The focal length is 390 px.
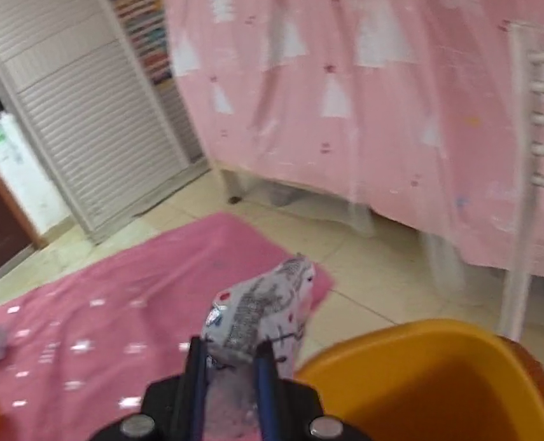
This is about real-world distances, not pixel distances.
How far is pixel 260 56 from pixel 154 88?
1134 millimetres

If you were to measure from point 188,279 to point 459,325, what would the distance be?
237 mm

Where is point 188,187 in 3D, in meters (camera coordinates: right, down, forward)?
(-0.526, -0.212, 2.434)

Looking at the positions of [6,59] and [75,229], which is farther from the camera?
[75,229]

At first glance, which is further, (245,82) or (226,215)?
(245,82)

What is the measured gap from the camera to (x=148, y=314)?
10.75 inches

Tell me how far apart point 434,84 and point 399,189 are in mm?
329

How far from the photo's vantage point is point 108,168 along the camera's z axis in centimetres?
215.9

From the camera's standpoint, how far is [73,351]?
0.864 ft

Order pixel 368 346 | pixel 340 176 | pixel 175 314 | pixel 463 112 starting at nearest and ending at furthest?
1. pixel 175 314
2. pixel 368 346
3. pixel 463 112
4. pixel 340 176

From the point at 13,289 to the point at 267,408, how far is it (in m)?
2.696

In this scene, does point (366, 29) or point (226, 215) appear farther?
point (366, 29)

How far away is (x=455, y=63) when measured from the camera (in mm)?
820

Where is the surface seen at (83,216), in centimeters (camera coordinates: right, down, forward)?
(-110.8, -4.2, 212.3)

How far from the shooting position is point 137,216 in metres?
2.328

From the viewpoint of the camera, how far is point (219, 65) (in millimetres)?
1501

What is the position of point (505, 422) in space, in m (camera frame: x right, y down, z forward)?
(0.213, 0.169, 0.267)

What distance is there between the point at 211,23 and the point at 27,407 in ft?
4.948

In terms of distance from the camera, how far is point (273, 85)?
1.347 metres

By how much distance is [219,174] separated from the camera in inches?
77.52

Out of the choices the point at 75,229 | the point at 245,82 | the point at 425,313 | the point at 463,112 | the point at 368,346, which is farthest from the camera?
the point at 75,229

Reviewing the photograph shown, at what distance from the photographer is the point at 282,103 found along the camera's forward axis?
53.46 inches

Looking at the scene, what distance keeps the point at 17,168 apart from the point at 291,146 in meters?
2.017
